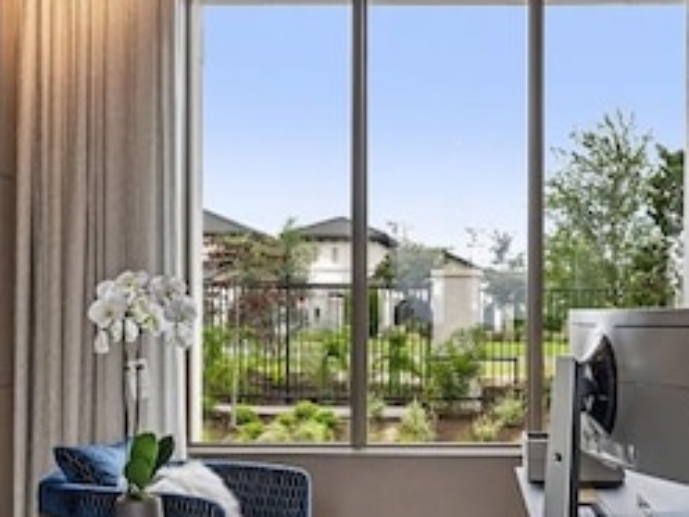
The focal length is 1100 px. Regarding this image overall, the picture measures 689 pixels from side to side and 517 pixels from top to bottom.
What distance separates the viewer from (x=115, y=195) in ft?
16.8

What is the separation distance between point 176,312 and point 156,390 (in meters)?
1.45

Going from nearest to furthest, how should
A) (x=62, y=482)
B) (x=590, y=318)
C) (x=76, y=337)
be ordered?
(x=590, y=318)
(x=62, y=482)
(x=76, y=337)

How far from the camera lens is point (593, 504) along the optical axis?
8.90 feet

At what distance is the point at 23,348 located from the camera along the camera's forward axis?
5102mm

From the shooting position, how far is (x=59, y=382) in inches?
200

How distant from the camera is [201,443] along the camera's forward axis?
5.24 m

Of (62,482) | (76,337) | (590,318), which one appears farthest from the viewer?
(76,337)

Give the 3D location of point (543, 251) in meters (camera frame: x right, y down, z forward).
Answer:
(0.94, -0.03, 5.12)

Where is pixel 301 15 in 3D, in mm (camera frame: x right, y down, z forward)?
(-196, -1156, 5355)

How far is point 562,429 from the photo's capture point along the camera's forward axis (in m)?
2.38

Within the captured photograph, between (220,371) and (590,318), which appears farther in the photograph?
(220,371)

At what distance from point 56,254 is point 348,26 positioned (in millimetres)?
1719

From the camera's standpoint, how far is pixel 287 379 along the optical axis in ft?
17.2

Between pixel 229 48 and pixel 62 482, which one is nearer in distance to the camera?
pixel 62 482

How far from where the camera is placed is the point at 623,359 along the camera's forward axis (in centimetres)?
241

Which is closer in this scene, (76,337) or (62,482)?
(62,482)

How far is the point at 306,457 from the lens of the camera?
510 centimetres

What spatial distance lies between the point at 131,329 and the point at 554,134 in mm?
2472

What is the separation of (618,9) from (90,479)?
3.20m

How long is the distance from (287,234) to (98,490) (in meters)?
1.81

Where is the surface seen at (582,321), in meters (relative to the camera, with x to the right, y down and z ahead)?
(0.62, 0.16, 2.81)

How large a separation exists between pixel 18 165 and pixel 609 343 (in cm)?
346
